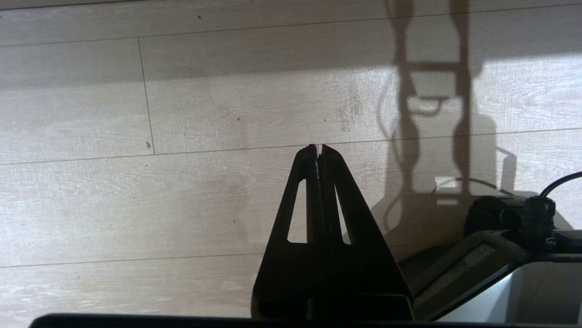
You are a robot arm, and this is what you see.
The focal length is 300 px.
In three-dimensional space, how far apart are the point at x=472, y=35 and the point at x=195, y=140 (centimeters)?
48.6 cm
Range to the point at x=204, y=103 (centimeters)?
50.0 cm
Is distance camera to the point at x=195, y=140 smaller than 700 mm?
yep
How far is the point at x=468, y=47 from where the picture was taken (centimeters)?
47.8 cm
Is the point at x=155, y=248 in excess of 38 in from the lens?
nope
